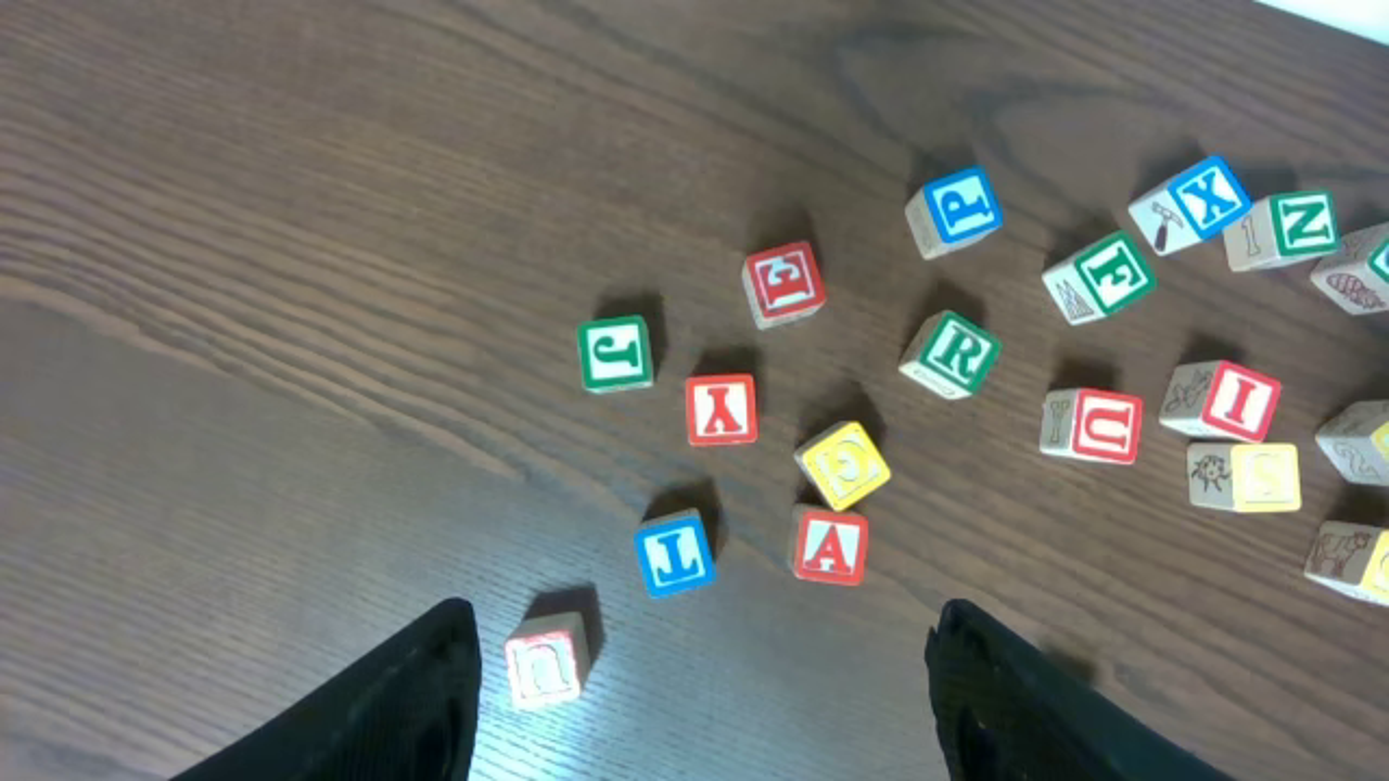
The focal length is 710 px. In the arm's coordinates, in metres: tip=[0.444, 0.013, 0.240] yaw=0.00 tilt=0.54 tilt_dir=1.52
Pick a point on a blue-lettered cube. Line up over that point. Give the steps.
Blue-lettered cube: at (673, 541)
Where the gripper would land: (681, 501)
Error right in the picture: about -0.003 m
Error up in the picture: about -0.016 m
Picture right, in the arm's axes = (cos(yaw), sin(yaw)) = (cos(0.00), sin(0.00)) = (1.000, 0.000)
Picture up, in the arm's axes = (-sin(yaw), cos(yaw)) = (0.000, 1.000)
Move = error right * picture right + error up * picture up = -0.003 * (1.000, 0.000) + (-0.016) * (0.000, 1.000) = (-0.003, -0.016) m
Target = tip + move = (0.444, 0.013) + (-0.003, -0.016) = (0.441, -0.003) m
Distance to move = sqrt((-0.003)^2 + (-0.016)^2) = 0.016 m
Lined up before the move (within 0.02 m)? 0.016 < 0.02, so yes
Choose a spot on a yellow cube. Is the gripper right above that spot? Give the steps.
Yellow cube: at (840, 463)
Where the gripper would land: (681, 501)
Error right in the picture: about 0.070 m
Error up in the picture: about 0.019 m
Picture right, in the arm's axes = (cos(yaw), sin(yaw)) = (cos(0.00), sin(0.00)) = (1.000, 0.000)
Picture up, in the arm's axes = (-sin(yaw), cos(yaw)) = (0.000, 1.000)
Move = error right * picture right + error up * picture up = 0.070 * (1.000, 0.000) + 0.019 * (0.000, 1.000) = (0.070, 0.019) m
Target = tip + move = (0.444, 0.013) + (0.070, 0.019) = (0.514, 0.032) m
Distance to move = sqrt(0.070^2 + 0.019^2) = 0.073 m
Lined up (within 0.02 m)? 0.073 >= 0.02, so no
